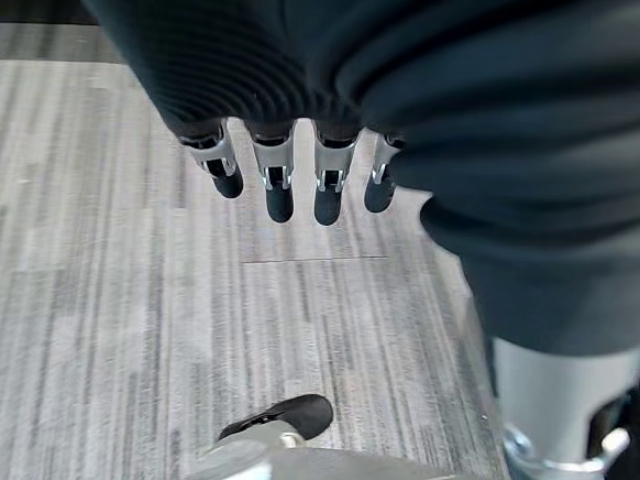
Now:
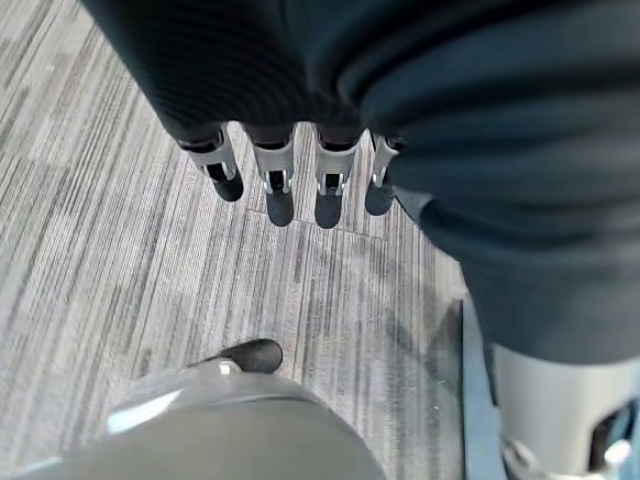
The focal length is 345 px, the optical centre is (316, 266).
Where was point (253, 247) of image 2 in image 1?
[257, 298]
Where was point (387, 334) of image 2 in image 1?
[413, 351]
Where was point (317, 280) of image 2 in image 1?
[327, 314]
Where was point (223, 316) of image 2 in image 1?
[244, 376]
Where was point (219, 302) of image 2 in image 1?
[236, 363]
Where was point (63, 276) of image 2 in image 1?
[77, 377]
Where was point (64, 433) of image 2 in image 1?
out of view
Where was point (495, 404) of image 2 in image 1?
on the gripper
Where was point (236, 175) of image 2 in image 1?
on the gripper
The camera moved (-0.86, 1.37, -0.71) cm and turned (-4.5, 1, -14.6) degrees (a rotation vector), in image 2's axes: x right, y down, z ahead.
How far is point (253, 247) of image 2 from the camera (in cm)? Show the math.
Same point in image 1: (257, 298)
Lens distortion: small
With the camera's turn undone = (257, 298) rotated by (4.5, -1, 14.6) degrees = (248, 255)
Parallax in y = 255 - 247 = 8 px, too small to triangulate
Estimated depth: about 62.6 cm
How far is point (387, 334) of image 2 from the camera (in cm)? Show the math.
Same point in image 1: (413, 351)
Lens distortion: small
With the camera's turn undone = (413, 351) rotated by (4.5, -1, 14.6) degrees = (384, 343)
Parallax in y = 343 - 334 = 9 px, too small to triangulate
Estimated depth: about 62.8 cm
